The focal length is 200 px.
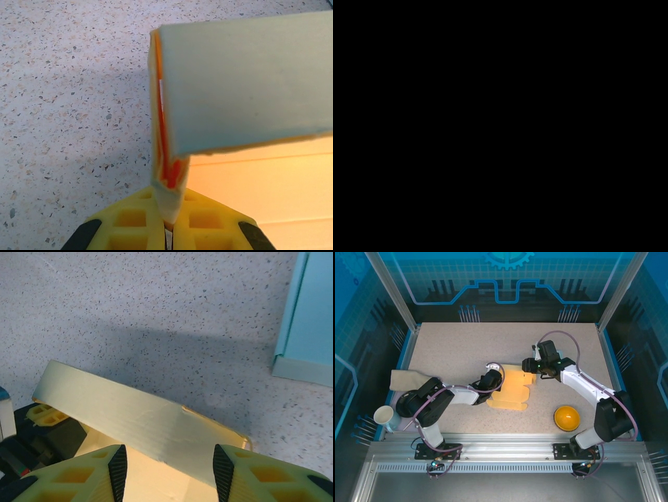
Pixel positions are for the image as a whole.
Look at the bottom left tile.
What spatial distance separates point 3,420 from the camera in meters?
0.149

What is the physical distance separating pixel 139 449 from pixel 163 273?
0.809 feet

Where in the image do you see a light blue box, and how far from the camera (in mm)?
[312, 314], 170 mm

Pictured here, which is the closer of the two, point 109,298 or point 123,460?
point 123,460

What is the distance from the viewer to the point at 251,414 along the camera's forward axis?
0.699ft

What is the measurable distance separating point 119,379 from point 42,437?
12.1 cm

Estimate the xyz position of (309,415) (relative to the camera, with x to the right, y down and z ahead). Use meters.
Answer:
(0.137, 0.035, 0.194)

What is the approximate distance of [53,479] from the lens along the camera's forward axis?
63 mm

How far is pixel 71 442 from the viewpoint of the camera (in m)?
0.217

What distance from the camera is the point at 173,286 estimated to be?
0.277m

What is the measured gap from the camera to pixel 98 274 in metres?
0.337

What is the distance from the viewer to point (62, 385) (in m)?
0.180

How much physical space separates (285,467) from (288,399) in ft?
0.521

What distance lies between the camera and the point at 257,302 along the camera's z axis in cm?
23.1

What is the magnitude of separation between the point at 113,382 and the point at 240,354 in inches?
5.68

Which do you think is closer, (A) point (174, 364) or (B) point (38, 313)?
(A) point (174, 364)

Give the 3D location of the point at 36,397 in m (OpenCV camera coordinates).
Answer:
(-0.122, 0.017, 0.189)

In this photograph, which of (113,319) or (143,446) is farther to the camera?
(113,319)
